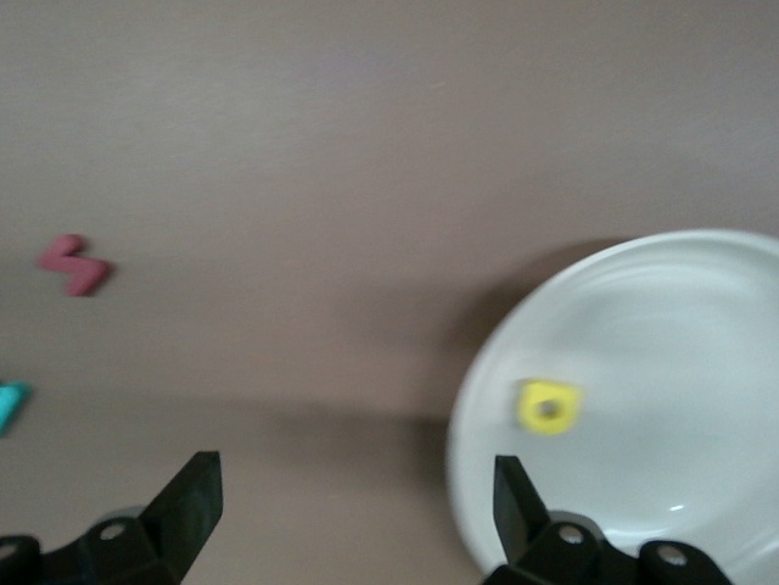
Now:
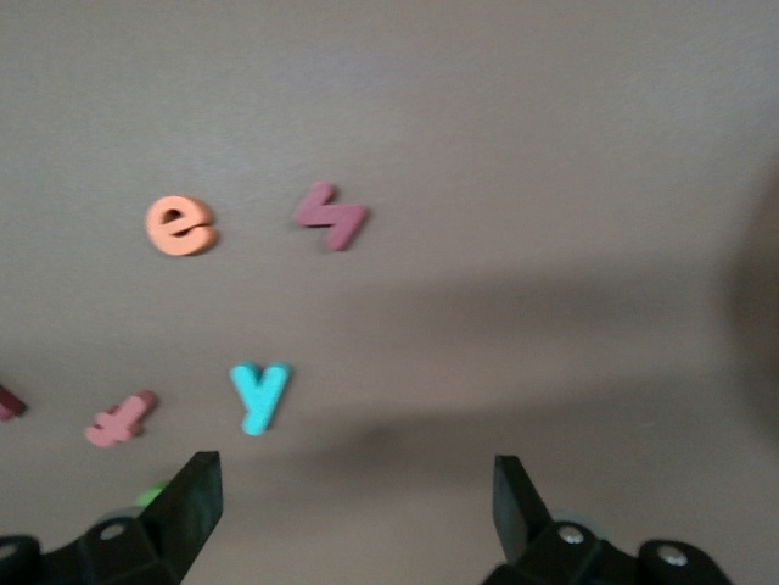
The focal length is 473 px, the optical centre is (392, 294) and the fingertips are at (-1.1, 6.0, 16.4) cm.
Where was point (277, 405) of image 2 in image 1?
[10, 418]
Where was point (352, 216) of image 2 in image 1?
[92, 269]
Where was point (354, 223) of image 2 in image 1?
[94, 275]
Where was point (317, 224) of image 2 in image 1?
[55, 273]
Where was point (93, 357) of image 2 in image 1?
out of view
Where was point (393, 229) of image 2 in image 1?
[131, 286]
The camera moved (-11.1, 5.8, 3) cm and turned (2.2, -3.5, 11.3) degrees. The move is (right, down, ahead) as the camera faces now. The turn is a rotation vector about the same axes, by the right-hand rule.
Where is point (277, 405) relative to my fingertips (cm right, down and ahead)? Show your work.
Same point in image 1: (10, 418)
Lens distortion: small
Corrected for the turn = (10, 418) rotated by (-2.2, 3.5, -11.3) degrees = (83, 499)
Shift in x = 83 − 277 = -194 px
Pixels from centre = 83 − 392 = -309 px
Depth = (focal length × move right − pixels from centre × move ahead) ÷ shift = (473 × (-11.1) − (-309) × 3) ÷ (-194) = (-5250.3 − (-927)) ÷ (-194) = -4323.3 ÷ (-194) = 22.3 cm
Right of the camera = (x − centre x) × depth ÷ focal length = (277 − 392) × 22.3 ÷ 473 = -5.4 cm
Down from the camera = (y − centre y) × depth ÷ focal length = (405 − 294) × 22.3 ÷ 473 = 5.2 cm
From the fingertips = (right, down, depth) − fingertips = (-5.4, 5.2, 22.3) − (-1.1, 6.0, 16.4) = (-4.3, -0.8, 5.9) cm
Between the fingers? no
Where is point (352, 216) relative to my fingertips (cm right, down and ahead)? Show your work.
Same point in image 1: (92, 269)
Lens distortion: small
Corrected for the turn = (92, 269) rotated by (-2.2, 3.5, -11.3) degrees = (133, 342)
Shift in x = 133 − 352 = -219 px
Pixels from centre = 133 − 392 = -259 px
Depth = (focal length × move right − pixels from centre × move ahead) ÷ shift = (473 × (-11.1) − (-259) × 3) ÷ (-219) = (-5250.3 − (-777)) ÷ (-219) = -4473.3 ÷ (-219) = 20.4 cm
Right of the camera = (x − centre x) × depth ÷ focal length = (352 − 392) × 20.4 ÷ 473 = -1.7 cm
Down from the camera = (y − centre y) × depth ÷ focal length = (216 − 294) × 20.4 ÷ 473 = -3.4 cm
From the fingertips = (right, down, depth) − fingertips = (-1.7, -3.4, 20.4) − (-1.1, 6.0, 16.4) = (-0.6, -9.4, 4.0) cm
Between the fingers? no
